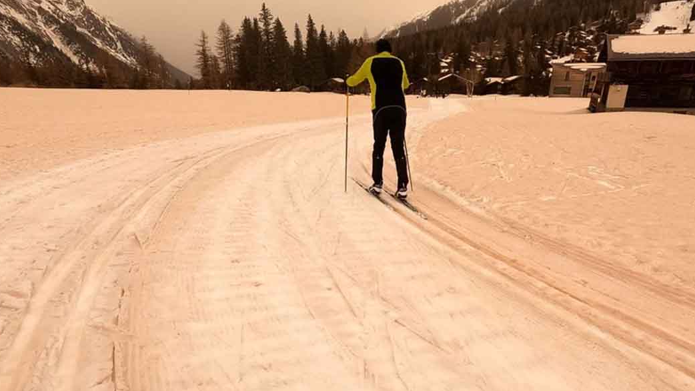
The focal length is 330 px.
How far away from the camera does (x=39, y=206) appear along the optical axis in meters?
4.21

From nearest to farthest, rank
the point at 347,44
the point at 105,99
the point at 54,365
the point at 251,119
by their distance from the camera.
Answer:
the point at 54,365 → the point at 251,119 → the point at 105,99 → the point at 347,44

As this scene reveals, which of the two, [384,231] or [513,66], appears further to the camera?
[513,66]

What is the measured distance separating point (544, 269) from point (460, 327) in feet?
4.52

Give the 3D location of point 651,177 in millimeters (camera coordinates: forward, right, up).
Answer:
(5489, 5002, 316)

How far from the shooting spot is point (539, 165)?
6380 millimetres

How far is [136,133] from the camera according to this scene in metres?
9.99

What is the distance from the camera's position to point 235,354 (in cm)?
206

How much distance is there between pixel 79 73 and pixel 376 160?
54.2 m

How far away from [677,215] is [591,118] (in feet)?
40.6

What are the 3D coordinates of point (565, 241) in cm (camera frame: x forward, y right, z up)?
(369, 241, -50)

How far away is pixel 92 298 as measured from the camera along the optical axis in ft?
8.19

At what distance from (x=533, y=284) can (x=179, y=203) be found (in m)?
4.25

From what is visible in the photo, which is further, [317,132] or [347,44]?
[347,44]

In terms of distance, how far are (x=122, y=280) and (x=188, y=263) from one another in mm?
508

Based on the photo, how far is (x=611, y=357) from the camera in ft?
7.01

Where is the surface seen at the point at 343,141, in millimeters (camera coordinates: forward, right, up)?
(9375, -112, 1562)

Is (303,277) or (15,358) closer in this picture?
(15,358)

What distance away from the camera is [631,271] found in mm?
3119

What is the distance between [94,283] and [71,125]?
1137cm

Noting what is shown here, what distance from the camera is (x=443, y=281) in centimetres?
287

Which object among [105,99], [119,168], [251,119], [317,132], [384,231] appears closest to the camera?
[384,231]

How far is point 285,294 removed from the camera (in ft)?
8.67
